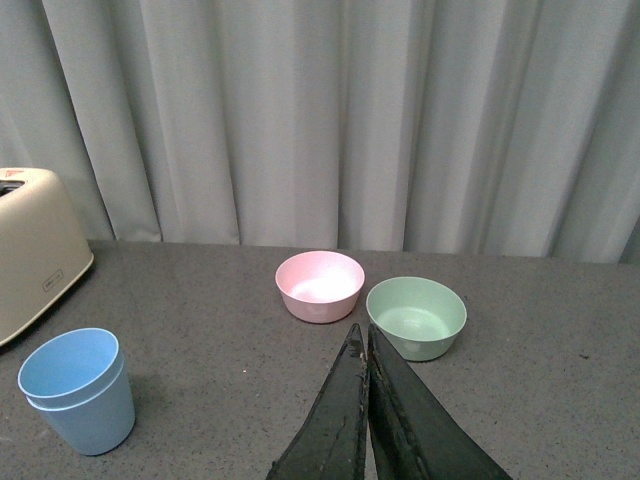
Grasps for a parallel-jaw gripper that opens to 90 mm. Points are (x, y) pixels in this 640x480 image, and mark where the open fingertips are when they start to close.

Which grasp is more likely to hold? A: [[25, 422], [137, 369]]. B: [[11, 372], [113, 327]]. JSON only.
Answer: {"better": "A", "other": "misses"}

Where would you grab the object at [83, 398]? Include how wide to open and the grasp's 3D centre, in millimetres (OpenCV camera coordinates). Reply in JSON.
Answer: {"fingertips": [[21, 411], [131, 357]], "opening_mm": 90, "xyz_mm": [-214, 123, 353]}

